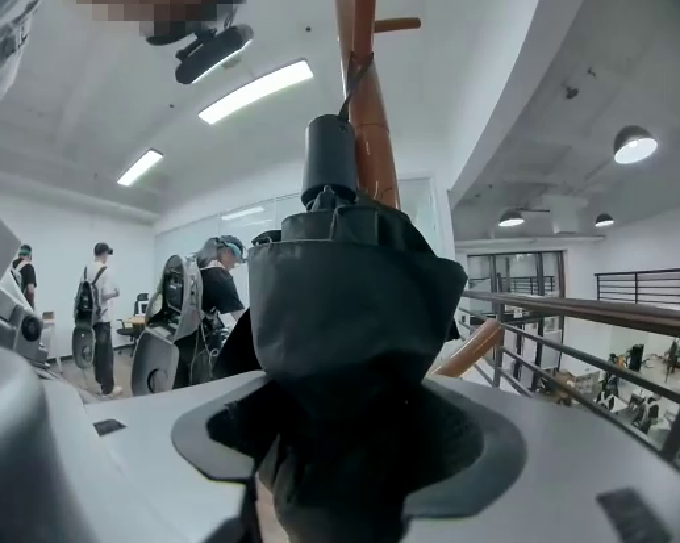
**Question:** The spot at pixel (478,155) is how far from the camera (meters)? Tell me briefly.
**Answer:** The camera sees the spot at pixel (478,155) at a depth of 1.331 m.

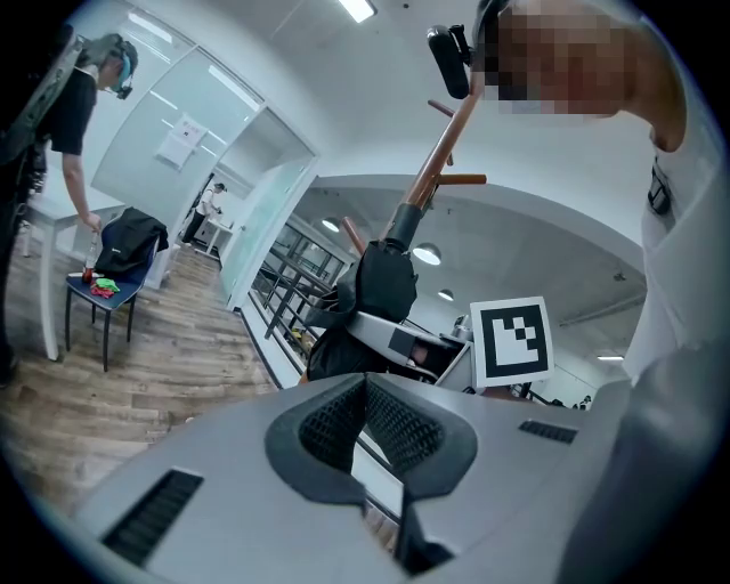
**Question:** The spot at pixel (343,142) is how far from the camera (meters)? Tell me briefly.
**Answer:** The camera sees the spot at pixel (343,142) at a depth of 1.964 m.

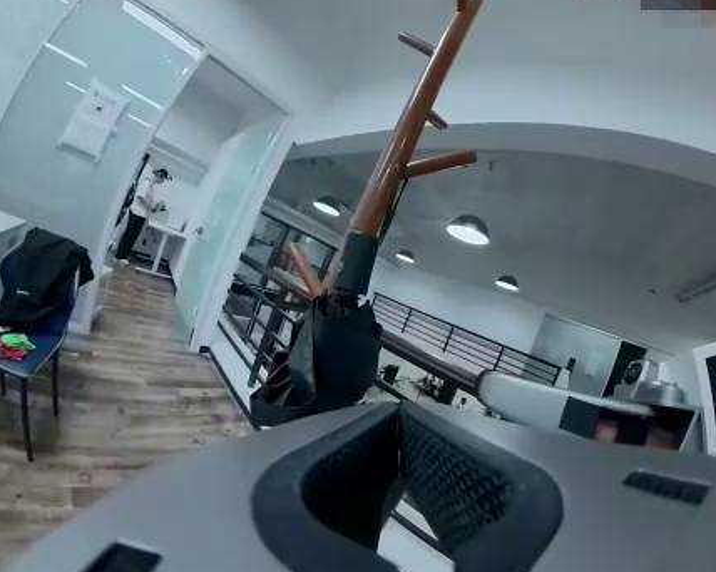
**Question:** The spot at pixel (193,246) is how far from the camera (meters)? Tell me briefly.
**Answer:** The camera sees the spot at pixel (193,246) at a depth of 2.732 m.

